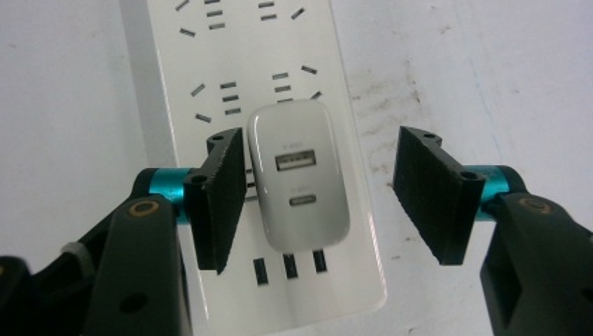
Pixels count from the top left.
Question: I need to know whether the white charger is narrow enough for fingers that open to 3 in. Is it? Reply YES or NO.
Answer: YES

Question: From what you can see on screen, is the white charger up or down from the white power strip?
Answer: Down

